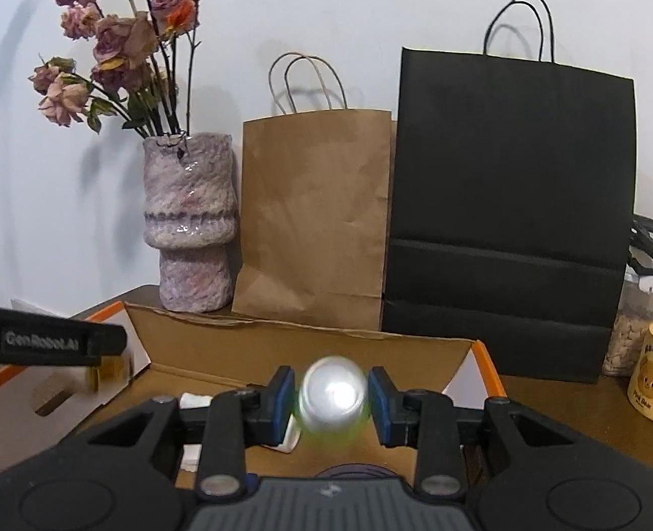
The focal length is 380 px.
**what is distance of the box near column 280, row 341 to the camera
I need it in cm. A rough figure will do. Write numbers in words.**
Thirty-one centimetres.

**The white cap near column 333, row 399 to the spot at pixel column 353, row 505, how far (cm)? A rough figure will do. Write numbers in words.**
Eight centimetres.

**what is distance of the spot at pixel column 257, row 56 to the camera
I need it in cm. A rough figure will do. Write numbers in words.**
Forty-nine centimetres.

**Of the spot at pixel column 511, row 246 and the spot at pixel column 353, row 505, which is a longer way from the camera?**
The spot at pixel column 511, row 246.

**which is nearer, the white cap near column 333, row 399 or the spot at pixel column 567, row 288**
The white cap near column 333, row 399.

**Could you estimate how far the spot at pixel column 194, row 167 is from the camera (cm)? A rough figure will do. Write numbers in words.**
Forty-four centimetres.

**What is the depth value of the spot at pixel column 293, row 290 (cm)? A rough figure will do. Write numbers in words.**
Forty-seven centimetres.

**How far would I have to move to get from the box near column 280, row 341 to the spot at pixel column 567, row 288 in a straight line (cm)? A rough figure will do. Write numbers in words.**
Twenty-eight centimetres.

